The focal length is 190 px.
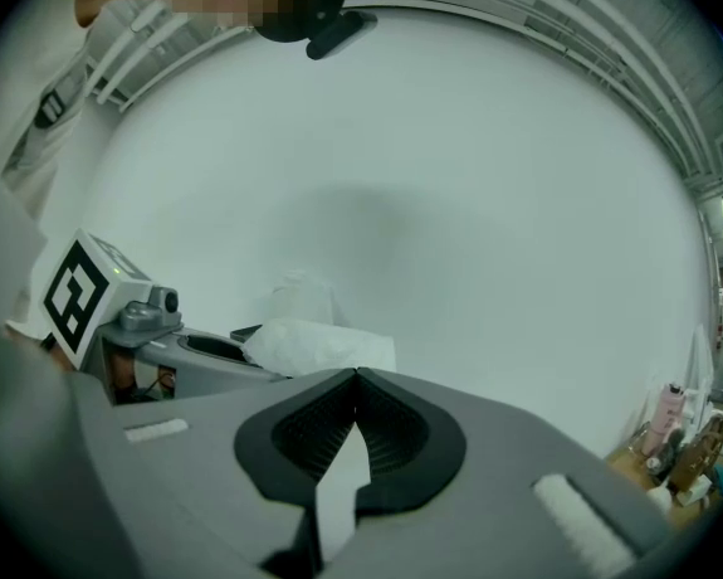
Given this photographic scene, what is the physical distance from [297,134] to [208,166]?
25.1 centimetres

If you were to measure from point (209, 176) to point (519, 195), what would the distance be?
0.693 meters

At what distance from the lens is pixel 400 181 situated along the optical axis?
1.010 ft

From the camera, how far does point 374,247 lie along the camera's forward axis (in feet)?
1.009

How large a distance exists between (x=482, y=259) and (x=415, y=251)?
0.387 feet

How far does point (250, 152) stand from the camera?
1.094ft

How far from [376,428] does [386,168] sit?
0.373 metres

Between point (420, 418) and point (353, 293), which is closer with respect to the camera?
point (420, 418)

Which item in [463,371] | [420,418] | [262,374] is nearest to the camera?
[420,418]

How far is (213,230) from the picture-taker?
13.03 inches

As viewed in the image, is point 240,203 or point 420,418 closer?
point 420,418

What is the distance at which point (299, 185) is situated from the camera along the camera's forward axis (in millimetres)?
321

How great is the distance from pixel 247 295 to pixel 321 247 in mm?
167

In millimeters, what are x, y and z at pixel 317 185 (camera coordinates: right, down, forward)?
(-82, -193, 318)

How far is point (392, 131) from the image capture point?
313 mm

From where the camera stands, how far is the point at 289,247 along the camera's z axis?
31.9cm

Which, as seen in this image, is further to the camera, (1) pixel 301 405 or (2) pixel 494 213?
(2) pixel 494 213

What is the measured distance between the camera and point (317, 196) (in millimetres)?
318

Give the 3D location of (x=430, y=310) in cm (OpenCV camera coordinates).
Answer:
(11.1, 3.4, 29.7)

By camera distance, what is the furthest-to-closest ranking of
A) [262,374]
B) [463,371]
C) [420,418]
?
[463,371] → [262,374] → [420,418]

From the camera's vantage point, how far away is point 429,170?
305 mm

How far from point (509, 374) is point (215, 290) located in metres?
0.575

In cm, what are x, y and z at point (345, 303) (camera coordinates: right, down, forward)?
(-2.7, 2.4, 30.9)
